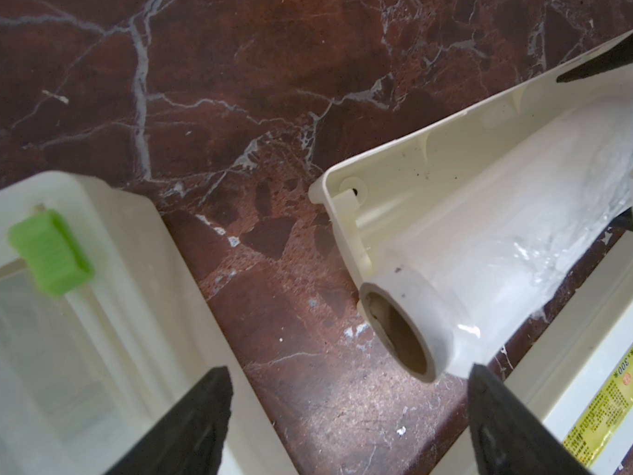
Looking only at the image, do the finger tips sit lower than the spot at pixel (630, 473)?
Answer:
No.
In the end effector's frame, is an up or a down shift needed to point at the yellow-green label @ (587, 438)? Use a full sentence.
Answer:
To aim directly at the yellow-green label @ (587, 438), the end effector must shift, in its own frame, down.
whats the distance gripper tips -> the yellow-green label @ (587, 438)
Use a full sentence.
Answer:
From the end effector fingertips to the yellow-green label @ (587, 438) it is 21.6 cm.
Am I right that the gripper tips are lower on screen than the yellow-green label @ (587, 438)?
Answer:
No.
